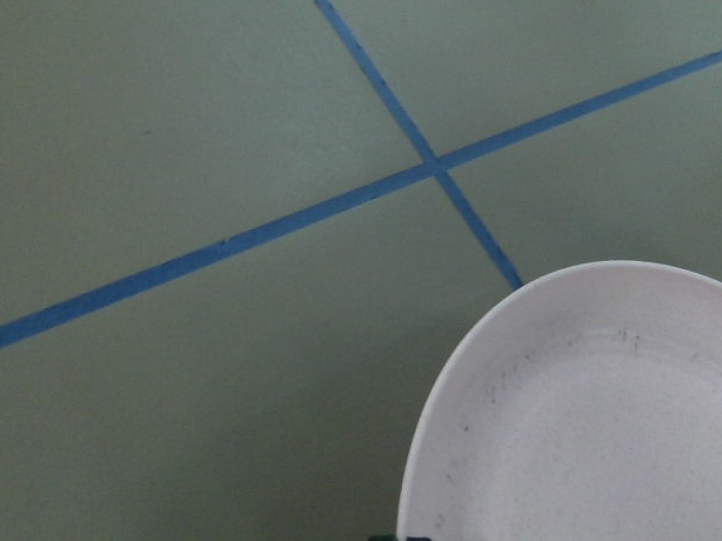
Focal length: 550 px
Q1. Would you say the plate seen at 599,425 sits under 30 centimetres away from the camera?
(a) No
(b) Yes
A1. (b) Yes

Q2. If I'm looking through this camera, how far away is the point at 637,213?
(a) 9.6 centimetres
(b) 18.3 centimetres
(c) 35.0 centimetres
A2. (c) 35.0 centimetres

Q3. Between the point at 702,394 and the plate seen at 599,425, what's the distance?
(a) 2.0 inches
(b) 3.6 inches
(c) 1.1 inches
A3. (a) 2.0 inches

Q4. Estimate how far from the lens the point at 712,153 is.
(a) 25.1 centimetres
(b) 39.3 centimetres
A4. (b) 39.3 centimetres

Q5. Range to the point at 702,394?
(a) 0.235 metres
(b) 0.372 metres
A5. (a) 0.235 metres

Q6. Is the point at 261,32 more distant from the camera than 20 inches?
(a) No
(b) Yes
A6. (a) No

